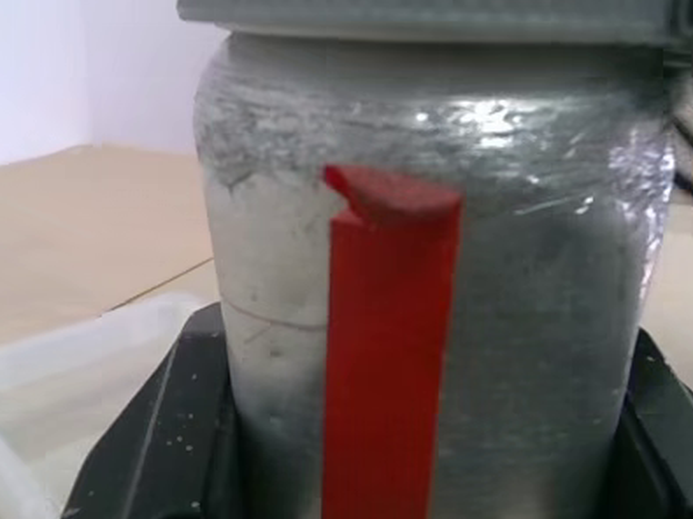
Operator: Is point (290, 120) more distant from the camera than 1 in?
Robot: yes
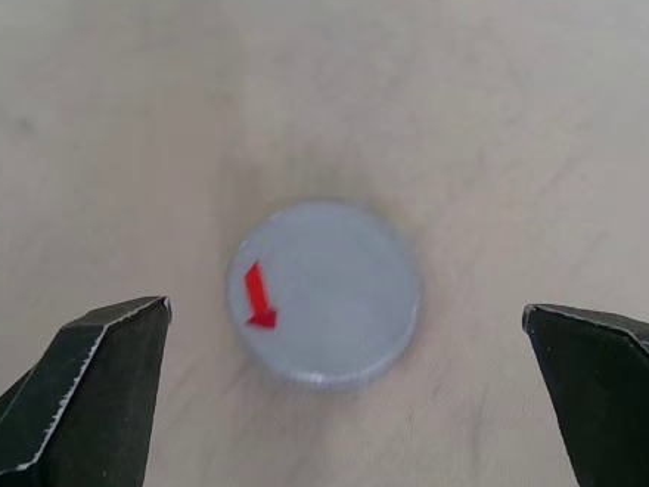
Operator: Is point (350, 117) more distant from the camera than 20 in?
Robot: no
